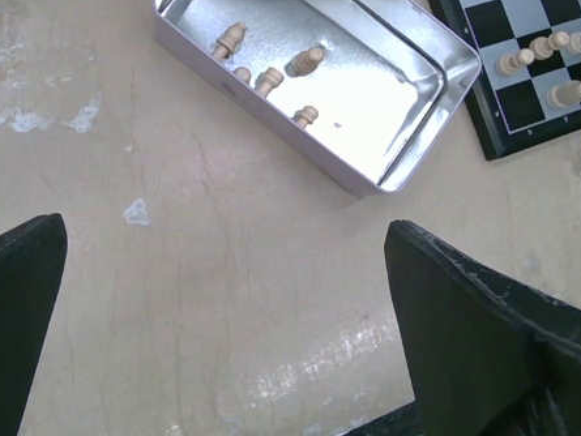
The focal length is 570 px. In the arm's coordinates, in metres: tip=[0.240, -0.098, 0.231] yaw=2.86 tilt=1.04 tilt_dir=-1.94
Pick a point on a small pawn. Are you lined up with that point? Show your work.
Small pawn: at (270, 80)
Where the gripper would land, going straight down: (184, 238)
Gap right in the picture ~ 0.053 m
Gap up in the picture ~ 0.105 m
Picture right, in the arm's axes = (cos(yaw), sin(yaw)) = (cos(2.86), sin(2.86)) = (-0.961, 0.278)
Picture up, in the arm's axes = (-sin(yaw), cos(yaw)) = (-0.278, -0.961)
Move = gap right * picture right + gap up * picture up = 0.053 * (-0.961, 0.278) + 0.105 * (-0.278, -0.961) = (-0.080, -0.086) m
Goal = tip + move = (0.240, -0.098) + (-0.080, -0.086) = (0.160, -0.184) m
Distance to move = sqrt((-0.080)**2 + (-0.086)**2) = 0.117 m
Lined up (within 0.02 m)? 0.117 >= 0.02, so no
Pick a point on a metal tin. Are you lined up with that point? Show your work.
Metal tin: at (389, 84)
Where the gripper would land, going straight down: (184, 238)
Gap right in the picture ~ 0.142 m
Gap up in the picture ~ 0.110 m
Picture right, in the arm's axes = (cos(yaw), sin(yaw)) = (cos(2.86), sin(2.86)) = (-0.961, 0.278)
Picture up, in the arm's axes = (-sin(yaw), cos(yaw)) = (-0.278, -0.961)
Move = gap right * picture right + gap up * picture up = 0.142 * (-0.961, 0.278) + 0.110 * (-0.278, -0.961) = (-0.167, -0.066) m
Goal = tip + move = (0.240, -0.098) + (-0.167, -0.066) = (0.073, -0.164) m
Distance to move = sqrt((-0.167)**2 + (-0.066)**2) = 0.180 m
Lined up (within 0.02 m)? 0.180 >= 0.02, so no
